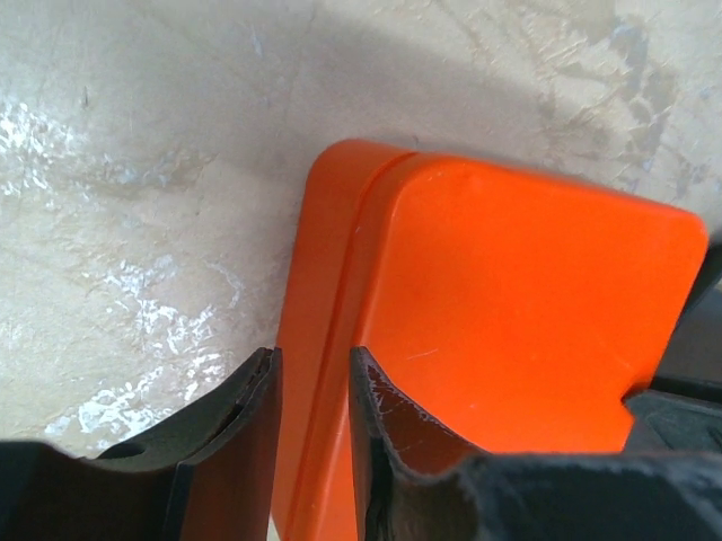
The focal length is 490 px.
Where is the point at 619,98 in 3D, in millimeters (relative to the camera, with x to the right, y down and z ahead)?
(141, -94, 270)

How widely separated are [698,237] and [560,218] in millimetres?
89

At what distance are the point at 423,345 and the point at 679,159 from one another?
23.6cm

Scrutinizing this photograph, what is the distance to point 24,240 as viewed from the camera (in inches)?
6.69

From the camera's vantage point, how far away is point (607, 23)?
9.86 inches

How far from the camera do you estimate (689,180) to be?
31.8cm

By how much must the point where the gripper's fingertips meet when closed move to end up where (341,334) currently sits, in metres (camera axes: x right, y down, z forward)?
(0.007, -0.004, 0.021)

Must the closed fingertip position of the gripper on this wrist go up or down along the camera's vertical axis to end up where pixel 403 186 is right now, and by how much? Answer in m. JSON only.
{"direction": "up", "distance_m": 0.053}

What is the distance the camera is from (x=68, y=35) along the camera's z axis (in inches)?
6.20

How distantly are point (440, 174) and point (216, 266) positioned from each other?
10.3 centimetres

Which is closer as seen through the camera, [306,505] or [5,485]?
[5,485]

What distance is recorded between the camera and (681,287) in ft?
0.78

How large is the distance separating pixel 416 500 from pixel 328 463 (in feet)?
0.45

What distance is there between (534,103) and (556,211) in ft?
0.28

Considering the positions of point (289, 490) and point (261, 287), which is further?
point (261, 287)

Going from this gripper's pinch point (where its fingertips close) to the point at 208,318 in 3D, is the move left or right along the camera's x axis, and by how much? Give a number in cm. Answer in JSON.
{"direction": "left", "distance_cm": 5.3}

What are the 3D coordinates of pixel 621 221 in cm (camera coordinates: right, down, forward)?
(10.7, -2.0, 20.3)

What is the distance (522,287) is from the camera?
0.19 metres

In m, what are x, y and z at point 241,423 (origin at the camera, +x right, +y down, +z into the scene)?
(-0.021, 0.027, 0.085)

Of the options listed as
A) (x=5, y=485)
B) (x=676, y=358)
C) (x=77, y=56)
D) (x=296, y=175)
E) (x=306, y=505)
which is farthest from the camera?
(x=676, y=358)

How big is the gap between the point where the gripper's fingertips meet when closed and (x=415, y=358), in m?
0.05

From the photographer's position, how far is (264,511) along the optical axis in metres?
0.11

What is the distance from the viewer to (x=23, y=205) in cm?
16.7

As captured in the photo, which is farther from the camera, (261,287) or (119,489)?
(261,287)

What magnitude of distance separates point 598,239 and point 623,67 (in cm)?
12.2

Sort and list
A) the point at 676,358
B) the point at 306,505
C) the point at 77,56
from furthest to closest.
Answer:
the point at 676,358
the point at 306,505
the point at 77,56

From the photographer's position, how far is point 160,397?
0.693 ft
